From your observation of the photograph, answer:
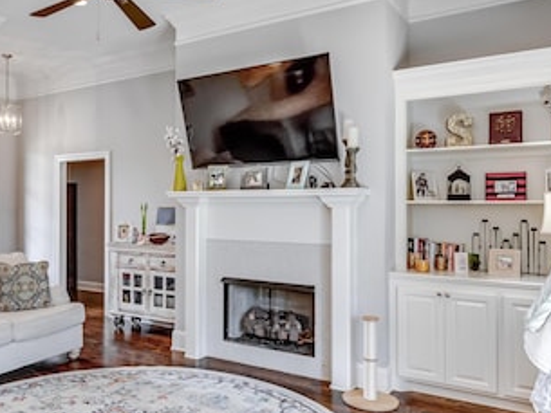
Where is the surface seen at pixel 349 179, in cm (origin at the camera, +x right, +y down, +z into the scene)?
(53, -19, 416)

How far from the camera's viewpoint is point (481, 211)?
4354mm

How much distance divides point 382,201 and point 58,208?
4606mm

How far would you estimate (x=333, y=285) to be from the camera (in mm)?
4188

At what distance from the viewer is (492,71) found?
402 cm

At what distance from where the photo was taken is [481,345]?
3842mm

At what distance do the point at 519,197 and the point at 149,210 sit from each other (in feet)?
12.3

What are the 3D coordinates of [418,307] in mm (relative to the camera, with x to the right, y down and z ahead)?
(994, 730, 4048)

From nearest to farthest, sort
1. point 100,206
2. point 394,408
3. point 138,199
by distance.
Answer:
1. point 394,408
2. point 138,199
3. point 100,206

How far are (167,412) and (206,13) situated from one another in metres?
3.32

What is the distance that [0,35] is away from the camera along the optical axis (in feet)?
17.3

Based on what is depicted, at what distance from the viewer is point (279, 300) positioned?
474 cm

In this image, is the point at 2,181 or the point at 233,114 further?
the point at 2,181

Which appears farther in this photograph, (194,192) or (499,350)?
(194,192)

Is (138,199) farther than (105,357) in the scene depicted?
Yes

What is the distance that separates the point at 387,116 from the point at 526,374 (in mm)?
1969

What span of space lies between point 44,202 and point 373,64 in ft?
16.1

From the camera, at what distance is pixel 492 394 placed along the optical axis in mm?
3819

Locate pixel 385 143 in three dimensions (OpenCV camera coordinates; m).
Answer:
(0.78, -0.46, 4.18)

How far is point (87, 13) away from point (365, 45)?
2.49 metres

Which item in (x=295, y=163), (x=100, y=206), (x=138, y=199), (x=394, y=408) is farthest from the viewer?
(x=100, y=206)

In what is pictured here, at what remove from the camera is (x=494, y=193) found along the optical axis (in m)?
4.24

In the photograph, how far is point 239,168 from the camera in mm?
4812
